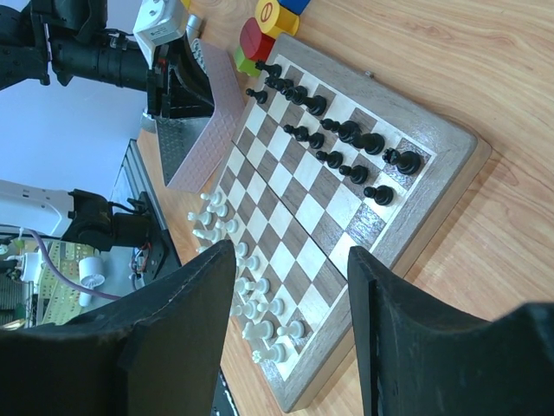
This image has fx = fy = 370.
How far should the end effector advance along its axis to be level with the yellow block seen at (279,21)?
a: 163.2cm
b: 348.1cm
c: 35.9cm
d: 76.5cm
c: 35.9cm
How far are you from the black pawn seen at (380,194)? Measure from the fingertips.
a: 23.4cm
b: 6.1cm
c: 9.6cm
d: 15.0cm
d: 15.0cm
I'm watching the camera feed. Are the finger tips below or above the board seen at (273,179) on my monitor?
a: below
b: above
a: below
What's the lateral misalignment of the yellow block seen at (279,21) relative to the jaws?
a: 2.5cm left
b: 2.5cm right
a: 2.5cm left
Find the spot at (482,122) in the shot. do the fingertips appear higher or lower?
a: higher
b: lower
b: lower
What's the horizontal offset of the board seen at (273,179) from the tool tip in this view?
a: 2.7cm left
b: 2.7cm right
a: 2.7cm left
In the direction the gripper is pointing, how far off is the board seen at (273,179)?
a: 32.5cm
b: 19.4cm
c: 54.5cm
b: 19.4cm
